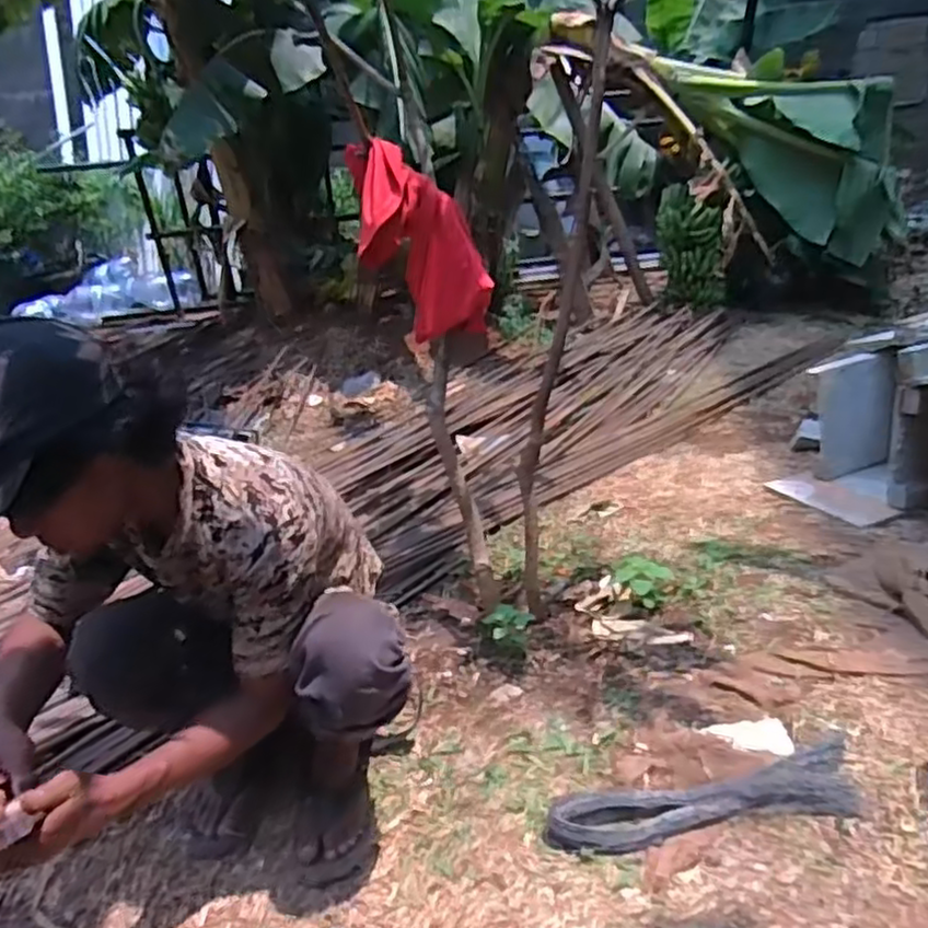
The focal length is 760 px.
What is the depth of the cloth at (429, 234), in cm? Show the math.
Opposite edges: (371, 138), (457, 329)
Real size ≈ 36.1 cm
Apparent size = √((457 − 371)² + (329 − 138)²) = 209 px
Depth = focal length × real size ÷ apparent size = 760 × 36.1 ÷ 209 = 131.3 cm
